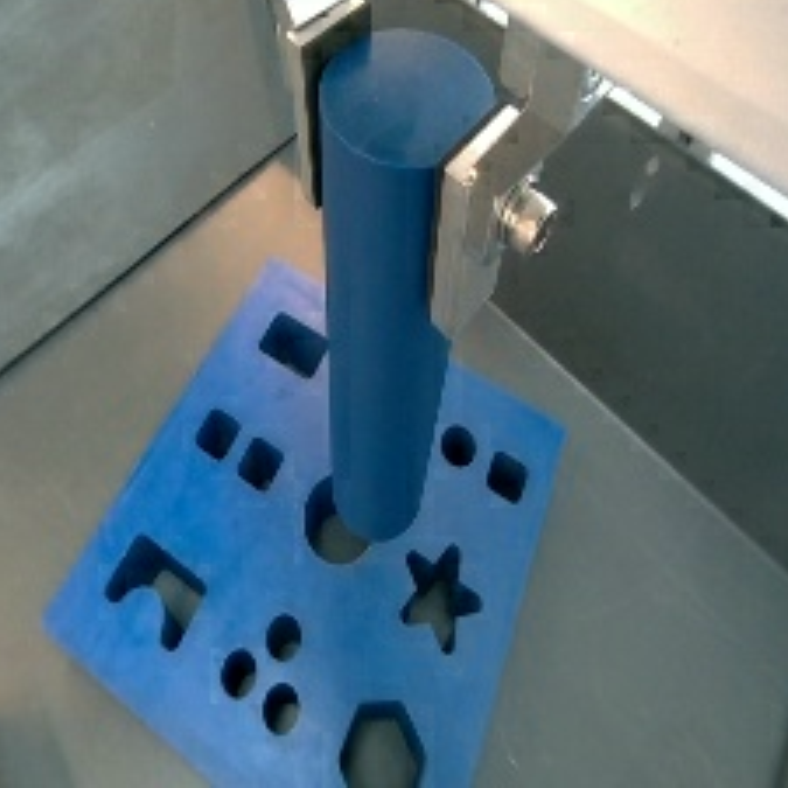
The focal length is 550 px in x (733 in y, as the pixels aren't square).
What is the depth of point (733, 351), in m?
0.344
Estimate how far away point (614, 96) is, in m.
0.352
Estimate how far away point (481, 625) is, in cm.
30.0
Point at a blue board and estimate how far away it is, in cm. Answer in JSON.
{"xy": [208, 600], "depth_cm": 30.1}
